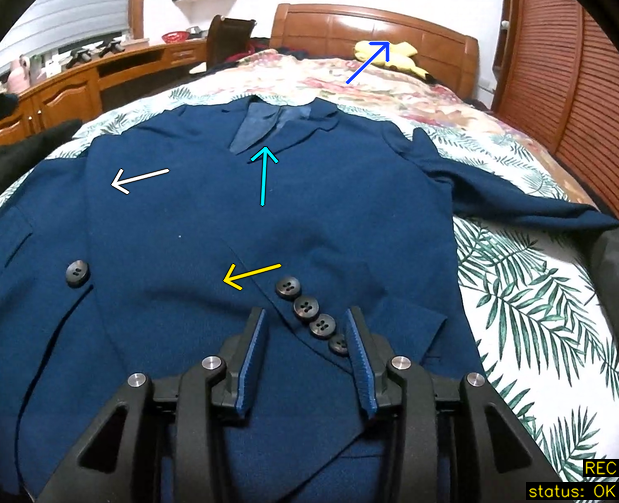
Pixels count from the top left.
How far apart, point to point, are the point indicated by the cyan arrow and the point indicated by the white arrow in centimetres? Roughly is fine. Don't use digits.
Eighteen centimetres.
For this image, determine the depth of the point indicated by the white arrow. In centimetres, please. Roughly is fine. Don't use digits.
Eighteen centimetres.
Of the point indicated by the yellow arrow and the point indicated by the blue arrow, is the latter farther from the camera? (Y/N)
Y.
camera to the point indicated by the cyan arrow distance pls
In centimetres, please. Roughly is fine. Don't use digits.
Twenty-eight centimetres.
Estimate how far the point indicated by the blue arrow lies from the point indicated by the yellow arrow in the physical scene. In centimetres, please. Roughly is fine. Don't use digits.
One hundred seventy-nine centimetres.
